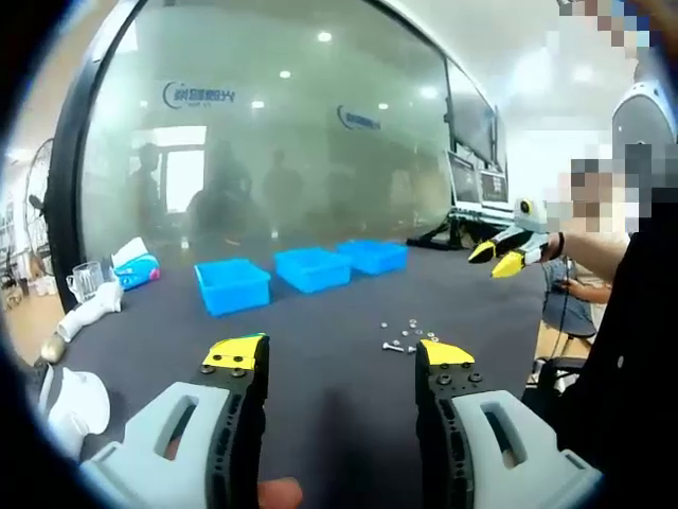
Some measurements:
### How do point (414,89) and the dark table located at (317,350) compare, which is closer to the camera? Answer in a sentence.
The dark table located at (317,350) is nearer.

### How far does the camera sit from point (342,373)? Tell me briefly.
Roughly 203 mm from the viewpoint.

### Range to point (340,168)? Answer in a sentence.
It's about 823 mm away.

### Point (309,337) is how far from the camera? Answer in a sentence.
The camera is 270 mm from point (309,337).

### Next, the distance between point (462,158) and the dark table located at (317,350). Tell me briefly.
approx 1019 mm

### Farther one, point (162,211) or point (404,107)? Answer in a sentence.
Point (404,107) is the more distant one.

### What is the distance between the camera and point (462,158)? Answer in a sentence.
The camera is 895 mm from point (462,158).

